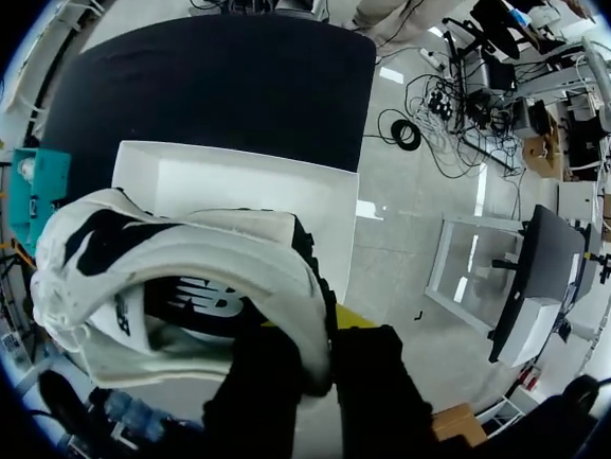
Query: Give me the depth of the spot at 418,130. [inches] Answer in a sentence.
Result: The distance from the camera to the spot at 418,130 is 45.7 inches.
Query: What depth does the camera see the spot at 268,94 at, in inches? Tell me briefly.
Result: The spot at 268,94 is at a depth of 15.1 inches.
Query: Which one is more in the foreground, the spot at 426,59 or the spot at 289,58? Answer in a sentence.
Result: Looking at the spot at 426,59 and the spot at 289,58, the camera sits closer to the spot at 289,58.
